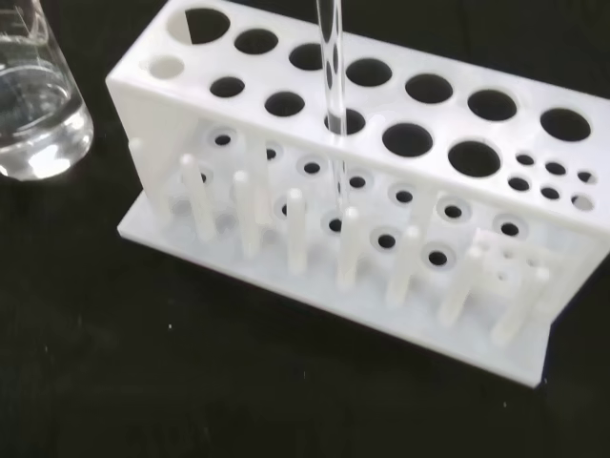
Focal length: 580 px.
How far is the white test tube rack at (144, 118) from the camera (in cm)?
28.2
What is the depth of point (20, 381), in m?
0.28
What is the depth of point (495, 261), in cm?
29.5
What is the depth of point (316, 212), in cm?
32.6
